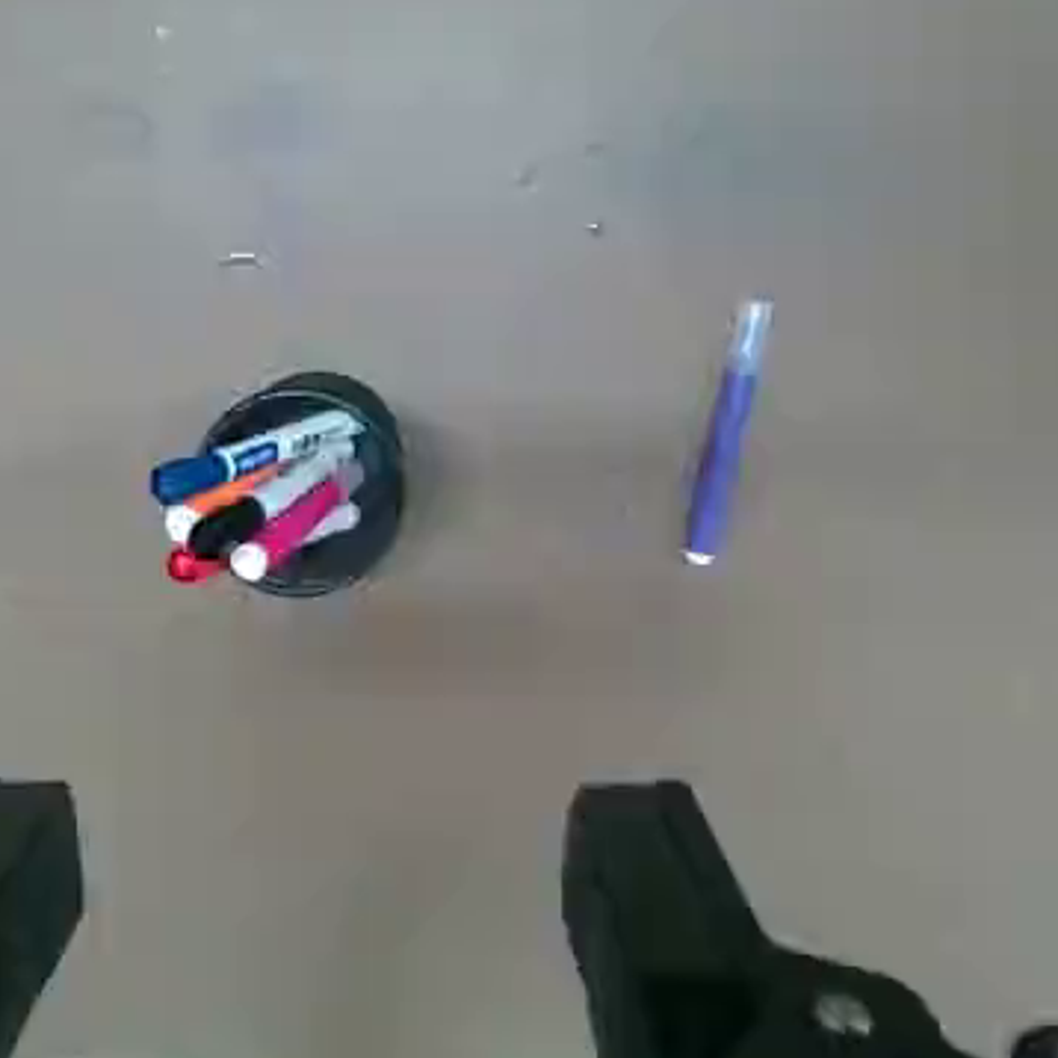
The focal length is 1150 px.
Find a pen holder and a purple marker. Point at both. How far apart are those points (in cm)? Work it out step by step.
Pen holder: at (294, 495), depth ≈ 48.5 cm
Purple marker: at (722, 438), depth ≈ 56.6 cm
Offset in the image plane ≈ 20.6 cm
Depth offset = 56.6 − 48.5 = 8.1 cm
Total distance = √(offset in the image plane² + depth offset²) = √(20.6² + 8.1²) = 22.1 cm
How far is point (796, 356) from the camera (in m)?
0.562
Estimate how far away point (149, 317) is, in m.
0.567
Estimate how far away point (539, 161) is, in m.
0.549
